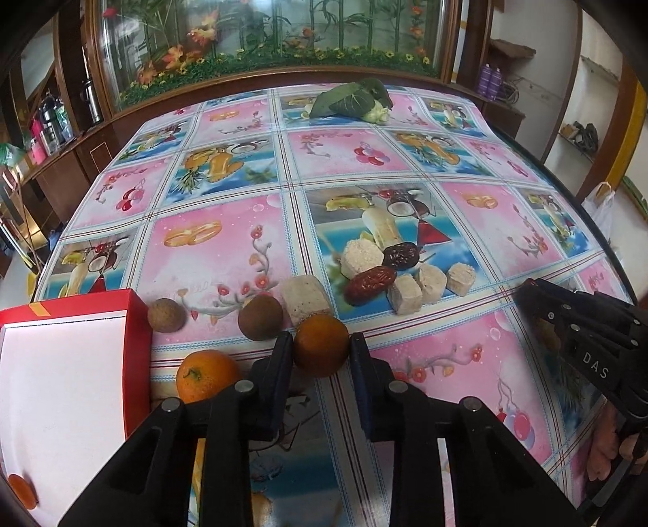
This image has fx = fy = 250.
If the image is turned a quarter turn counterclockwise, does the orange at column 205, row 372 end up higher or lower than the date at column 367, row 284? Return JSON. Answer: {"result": "lower"}
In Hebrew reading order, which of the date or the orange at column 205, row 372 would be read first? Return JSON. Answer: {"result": "the date"}
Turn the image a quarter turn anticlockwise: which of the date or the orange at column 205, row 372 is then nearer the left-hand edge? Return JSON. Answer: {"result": "the date"}
